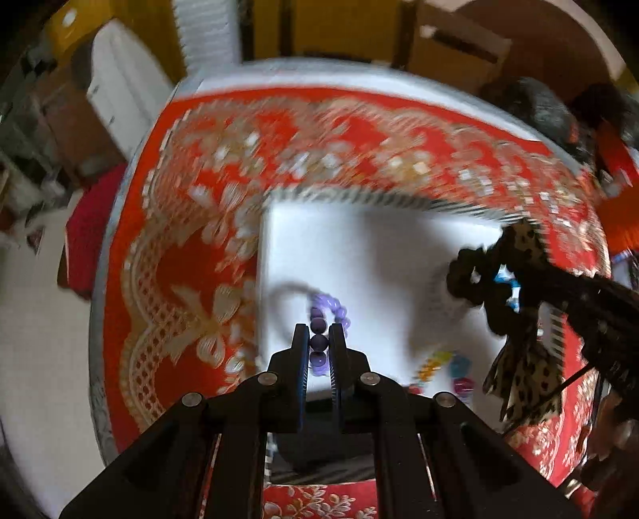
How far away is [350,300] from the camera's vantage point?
7.89 inches

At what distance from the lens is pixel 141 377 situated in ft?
0.53

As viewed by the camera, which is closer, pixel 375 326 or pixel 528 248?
pixel 528 248

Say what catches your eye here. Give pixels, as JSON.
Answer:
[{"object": "purple bead bracelet", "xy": [326, 315]}]

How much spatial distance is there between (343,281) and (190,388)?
161mm

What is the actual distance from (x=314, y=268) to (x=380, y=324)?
2.86 inches

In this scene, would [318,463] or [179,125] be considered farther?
[179,125]

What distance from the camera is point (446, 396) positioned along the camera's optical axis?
2.61 inches

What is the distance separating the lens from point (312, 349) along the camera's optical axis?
123 millimetres

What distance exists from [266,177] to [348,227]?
3.84 inches

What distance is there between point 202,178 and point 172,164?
0.05 metres

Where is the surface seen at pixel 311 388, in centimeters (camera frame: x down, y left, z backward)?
(9.4, 0.7, -17.6)

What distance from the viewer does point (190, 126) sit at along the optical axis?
0.816 feet

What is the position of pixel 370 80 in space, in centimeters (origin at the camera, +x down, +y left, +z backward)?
(-30.9, -8.3, -31.3)

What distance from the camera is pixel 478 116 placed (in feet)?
1.09

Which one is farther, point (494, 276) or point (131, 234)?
point (131, 234)

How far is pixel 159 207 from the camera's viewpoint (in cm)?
21.1

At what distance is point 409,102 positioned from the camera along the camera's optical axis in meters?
0.31
